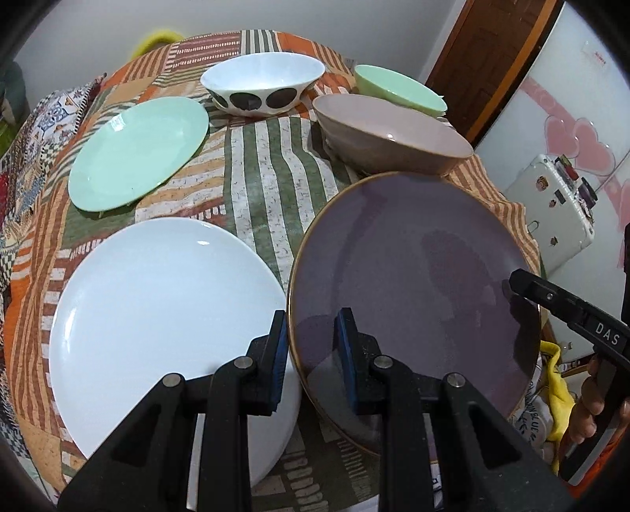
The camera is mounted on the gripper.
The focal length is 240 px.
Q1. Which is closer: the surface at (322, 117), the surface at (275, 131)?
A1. The surface at (322, 117).

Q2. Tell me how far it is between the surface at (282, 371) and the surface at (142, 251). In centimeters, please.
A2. 13.7 cm.

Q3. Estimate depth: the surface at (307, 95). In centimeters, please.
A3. 26.2 cm.

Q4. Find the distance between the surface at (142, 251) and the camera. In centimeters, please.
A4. 14.4 cm.

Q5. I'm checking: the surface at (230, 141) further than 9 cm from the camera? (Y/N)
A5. Y.

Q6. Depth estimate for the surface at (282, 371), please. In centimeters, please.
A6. 8.5 cm.

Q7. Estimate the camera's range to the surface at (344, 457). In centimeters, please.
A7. 10.5 cm.

